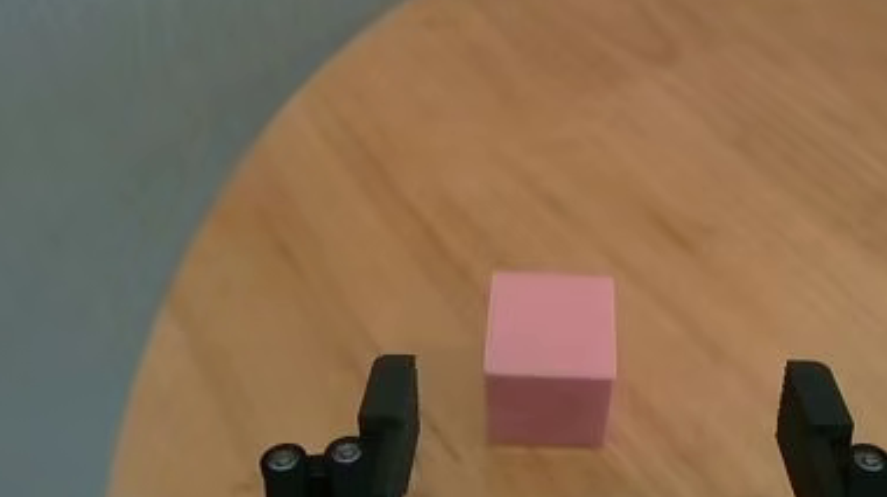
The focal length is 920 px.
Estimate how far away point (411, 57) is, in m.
0.35
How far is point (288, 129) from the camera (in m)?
0.31
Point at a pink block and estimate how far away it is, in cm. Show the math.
Location: (549, 330)
Endpoints: (549, 274), (549, 444)
Size in the image = 444 − 274 = 170 px
Real size ≈ 4.1 cm
Distance from the camera = focal length × real size / size in the image = 920 × 4.1 / 170 = 22.2 cm
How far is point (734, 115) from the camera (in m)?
0.33
